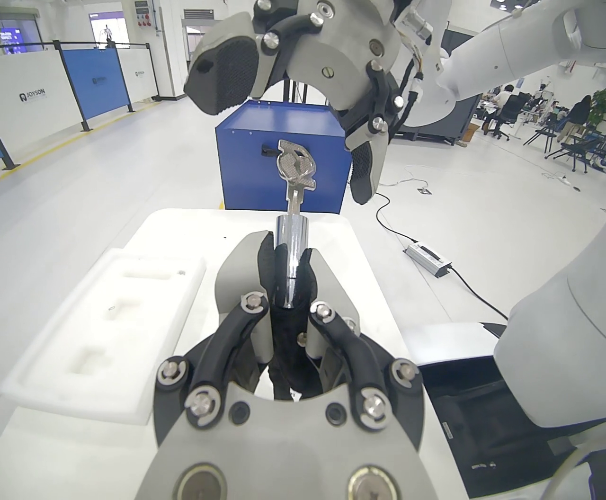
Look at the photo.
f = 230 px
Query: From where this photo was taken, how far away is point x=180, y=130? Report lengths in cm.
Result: 354.9
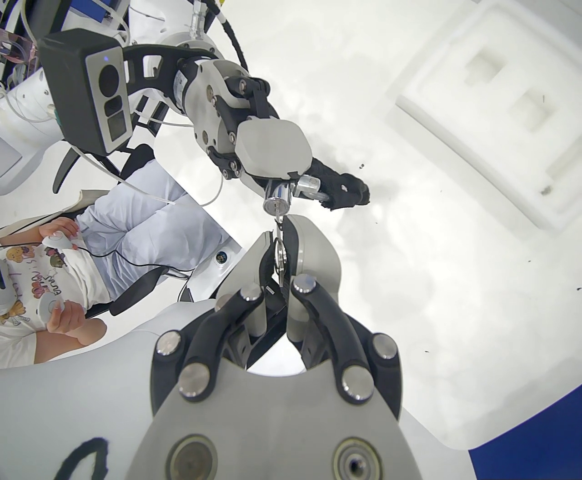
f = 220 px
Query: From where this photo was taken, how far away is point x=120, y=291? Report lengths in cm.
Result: 69.8
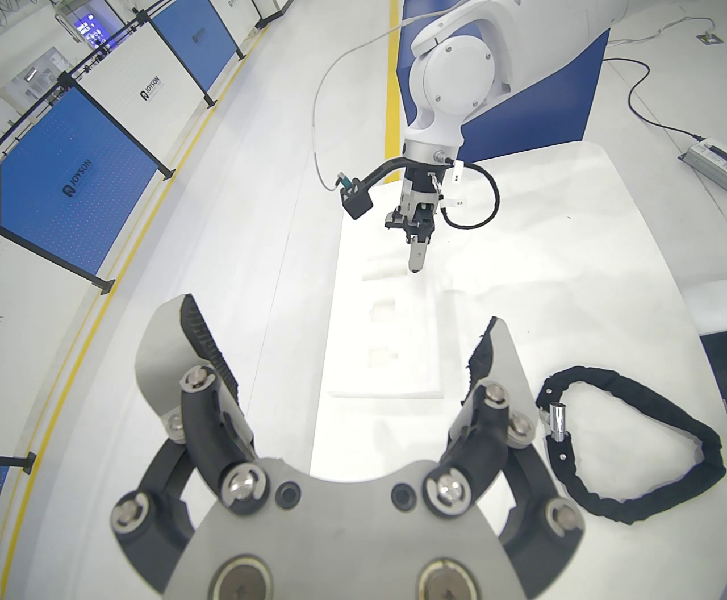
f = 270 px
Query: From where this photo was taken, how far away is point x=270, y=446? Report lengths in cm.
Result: 116.5
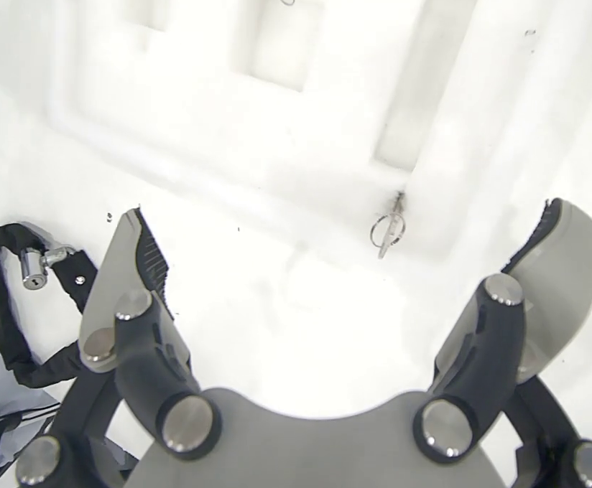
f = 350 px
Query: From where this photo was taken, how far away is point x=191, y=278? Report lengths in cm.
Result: 30.9
